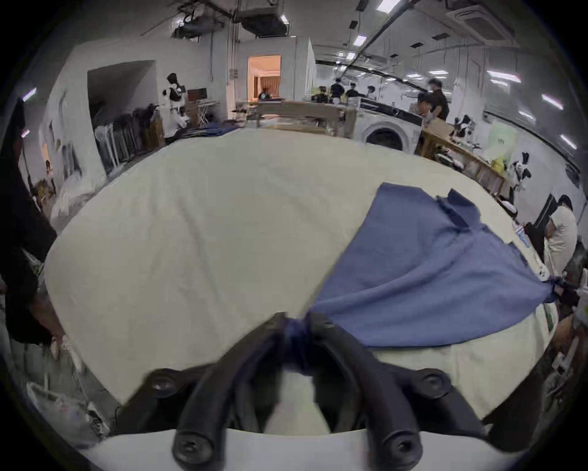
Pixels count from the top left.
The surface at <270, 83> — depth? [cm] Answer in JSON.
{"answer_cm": 431.5}
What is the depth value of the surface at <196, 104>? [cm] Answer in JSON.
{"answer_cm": 321.6}
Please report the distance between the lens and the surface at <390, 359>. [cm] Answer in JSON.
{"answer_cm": 13.4}
